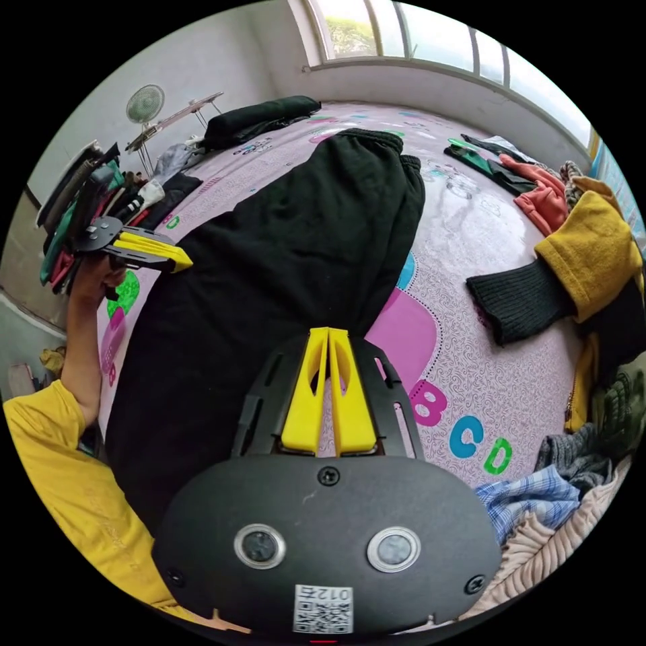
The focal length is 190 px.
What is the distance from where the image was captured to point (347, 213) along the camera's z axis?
271mm

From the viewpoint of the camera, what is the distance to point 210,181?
489mm

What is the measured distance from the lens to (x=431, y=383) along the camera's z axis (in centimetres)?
19.4

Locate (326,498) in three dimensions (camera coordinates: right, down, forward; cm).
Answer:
(0.1, 4.5, 3.8)

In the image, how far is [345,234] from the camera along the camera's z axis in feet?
0.838

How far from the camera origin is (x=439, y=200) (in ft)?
0.984

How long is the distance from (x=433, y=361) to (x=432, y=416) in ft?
0.212

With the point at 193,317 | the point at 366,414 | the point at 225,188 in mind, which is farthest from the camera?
the point at 225,188

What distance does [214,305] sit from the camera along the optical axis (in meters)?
0.245

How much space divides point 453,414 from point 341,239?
272 mm

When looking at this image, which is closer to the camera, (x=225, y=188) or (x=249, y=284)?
(x=249, y=284)

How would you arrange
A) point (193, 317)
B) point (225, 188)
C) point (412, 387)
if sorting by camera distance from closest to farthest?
point (412, 387)
point (193, 317)
point (225, 188)

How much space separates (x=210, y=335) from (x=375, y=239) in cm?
26.1

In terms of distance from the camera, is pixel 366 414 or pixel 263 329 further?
pixel 263 329

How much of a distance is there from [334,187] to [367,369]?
14.08 inches

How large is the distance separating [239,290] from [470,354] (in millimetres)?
319

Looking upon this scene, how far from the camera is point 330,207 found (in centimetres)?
28.2

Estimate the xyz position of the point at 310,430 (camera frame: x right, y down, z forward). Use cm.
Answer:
(-0.4, 3.6, 6.3)

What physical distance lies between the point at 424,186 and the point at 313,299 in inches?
15.39

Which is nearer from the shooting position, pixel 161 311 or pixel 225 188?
pixel 161 311

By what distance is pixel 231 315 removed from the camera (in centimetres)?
23.6

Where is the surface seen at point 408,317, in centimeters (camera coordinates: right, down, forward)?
(10.8, -1.5, 22.5)

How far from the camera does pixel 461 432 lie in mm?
168
